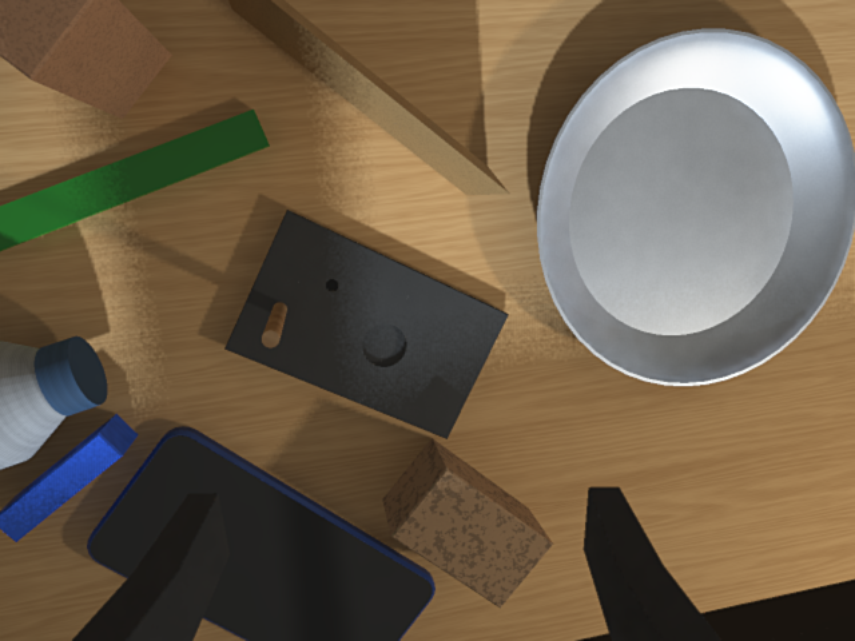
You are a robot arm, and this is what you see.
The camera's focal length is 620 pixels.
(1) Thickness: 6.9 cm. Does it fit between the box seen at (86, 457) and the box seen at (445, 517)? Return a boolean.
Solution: True
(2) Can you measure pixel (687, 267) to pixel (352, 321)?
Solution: 17.3 cm.
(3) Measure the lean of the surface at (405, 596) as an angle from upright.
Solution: 90 deg.
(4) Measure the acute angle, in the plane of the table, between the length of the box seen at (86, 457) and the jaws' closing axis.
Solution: 37 deg.
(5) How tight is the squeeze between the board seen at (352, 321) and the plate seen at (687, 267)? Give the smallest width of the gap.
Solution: 2.3 cm.
